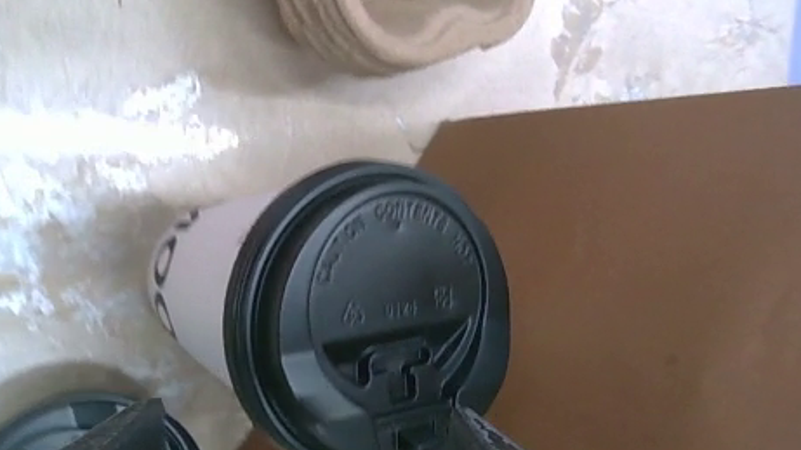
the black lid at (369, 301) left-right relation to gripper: right
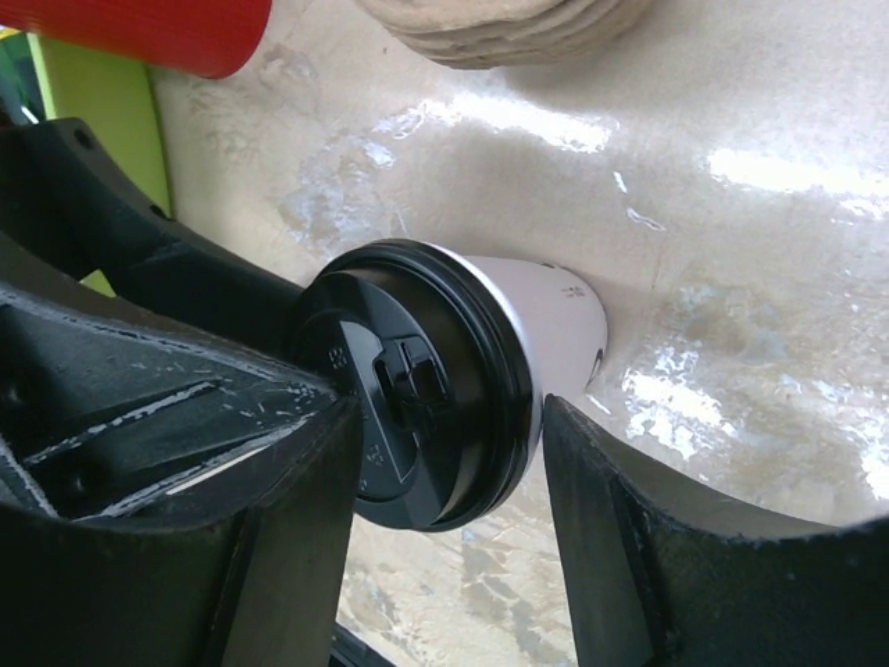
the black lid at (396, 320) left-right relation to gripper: left
